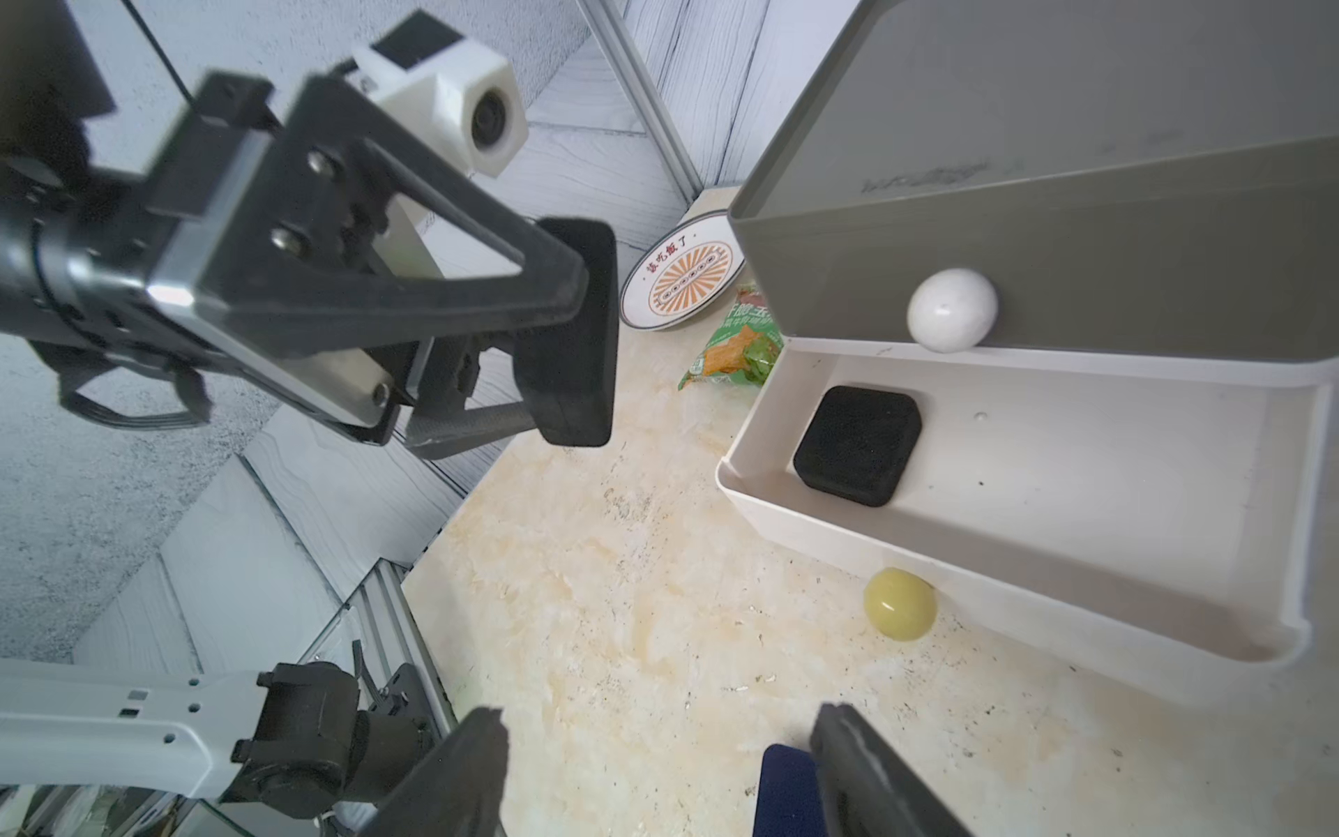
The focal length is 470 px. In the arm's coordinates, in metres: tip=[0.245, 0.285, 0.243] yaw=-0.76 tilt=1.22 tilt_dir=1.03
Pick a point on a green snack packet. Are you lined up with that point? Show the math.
Green snack packet: pixel (731, 347)
Where the gripper would land if lowered straight down: (891, 809)
Gap right in the image ~ -0.036 m
Gap up in the image ~ 0.320 m
Image right, in the arm's axes = (cos(yaw), sin(yaw)) = (cos(-0.76), sin(-0.76)) = (0.725, -0.689)
Image up, in the arm's axes = (-sin(yaw), cos(yaw)) = (0.689, 0.725)
Move = gap right * image right + gap up * image up = -0.036 * (0.725, -0.689) + 0.320 * (0.689, 0.725) = (0.194, 0.257) m
Target = tip + move = (0.245, 0.285) + (0.194, 0.257) = (0.439, 0.542) m
Distance to move = sqrt(0.194**2 + 0.257**2) = 0.322 m
Lined up (within 0.02 m)? 0.322 >= 0.02, so no
